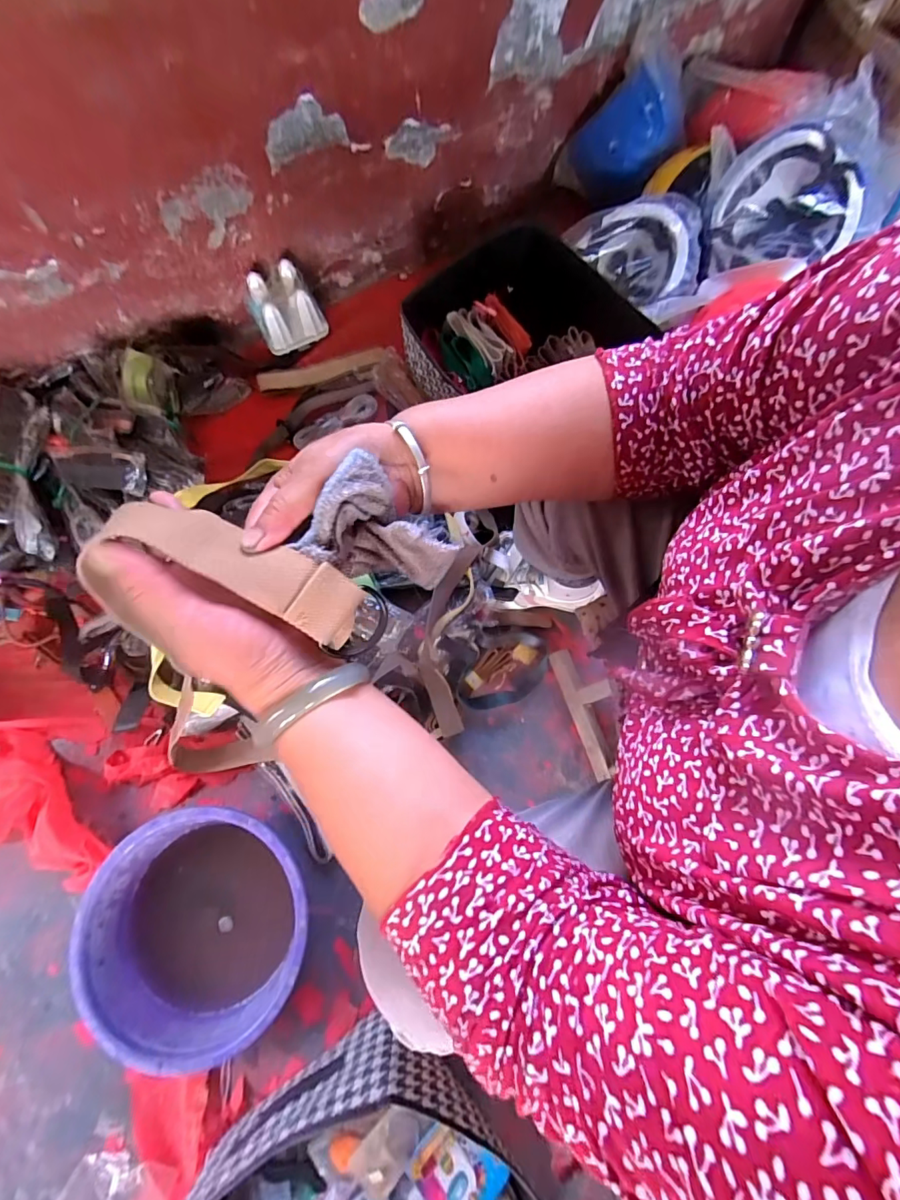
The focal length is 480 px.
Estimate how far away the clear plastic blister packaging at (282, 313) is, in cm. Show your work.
Endpoints: (257, 270), (300, 352)
Physical size ≈ 17.7 cm
Apparent size = √((300 − 257)² + (352 − 270)²) = 93 px
Depth = focal length × physical size ÷ apparent size = 480 × 17.7 ÷ 93 = 91.4 cm
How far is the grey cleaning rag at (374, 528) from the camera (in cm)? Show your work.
Endpoints: (320, 491), (448, 570)
Physical size ≈ 9.1 cm
Apparent size = √((448 − 320)² + (570 − 491)²) = 150 px
Depth = focal length × physical size ÷ apparent size = 480 × 9.1 ÷ 150 = 29.1 cm
